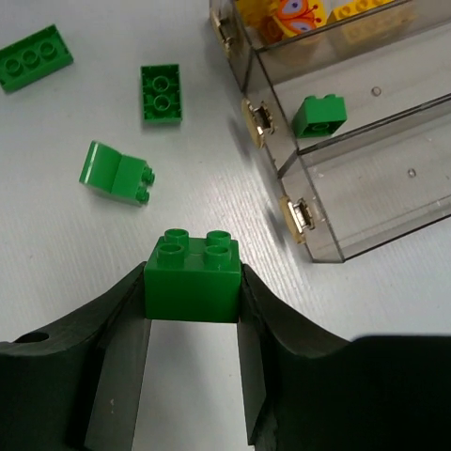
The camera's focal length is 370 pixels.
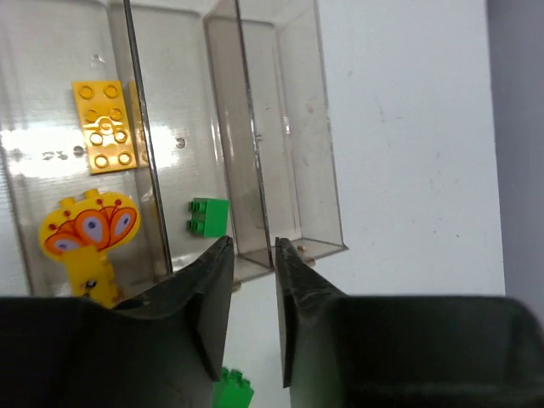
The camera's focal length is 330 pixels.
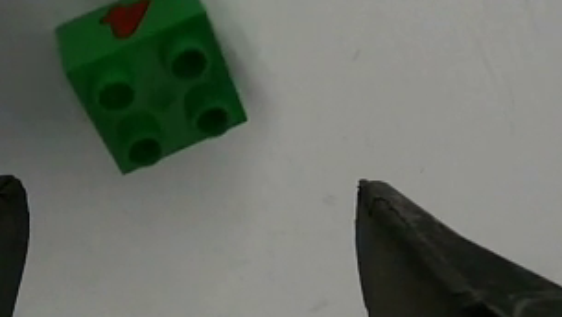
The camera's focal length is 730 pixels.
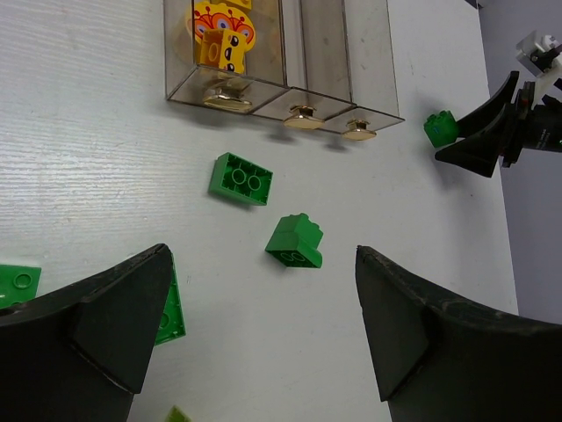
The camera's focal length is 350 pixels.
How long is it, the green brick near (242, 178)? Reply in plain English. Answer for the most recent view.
Roughly 5 cm.

